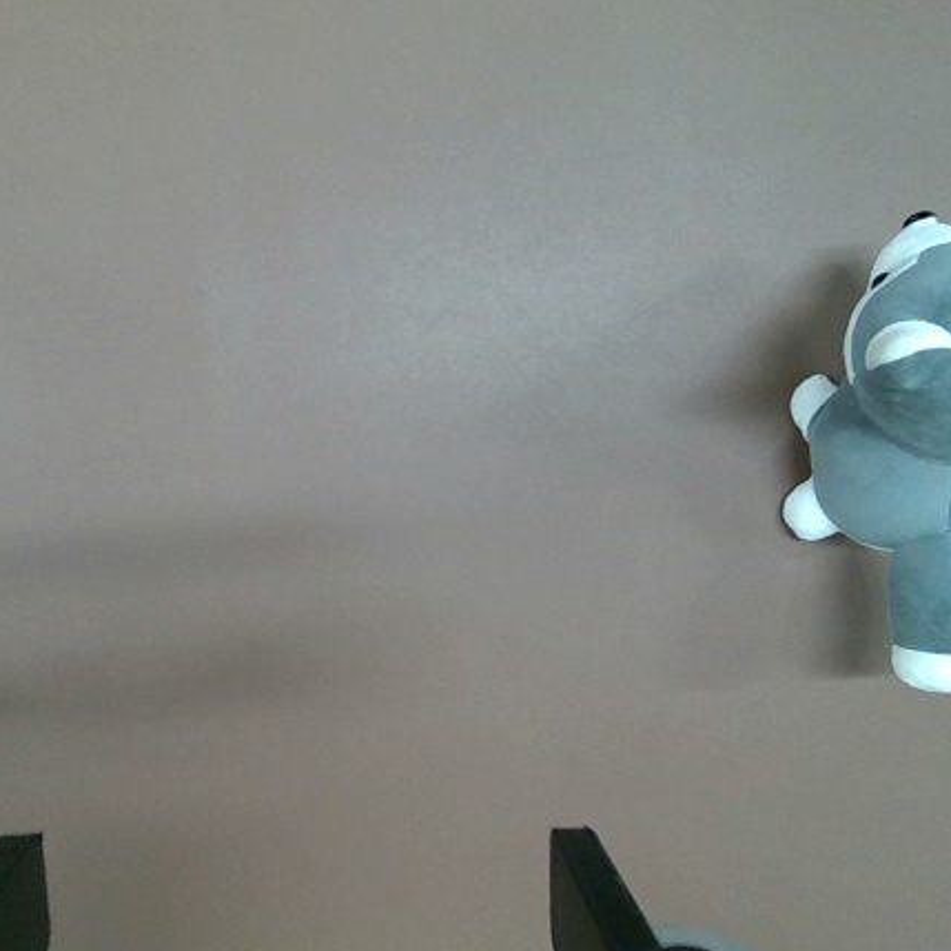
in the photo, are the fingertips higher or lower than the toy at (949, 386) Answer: In the photo, the fingertips appear lower than the toy at (949, 386).
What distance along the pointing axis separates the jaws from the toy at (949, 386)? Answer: Around 286 millimetres to go.
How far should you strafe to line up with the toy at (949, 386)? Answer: Best guess: 320 millimetres to the right.
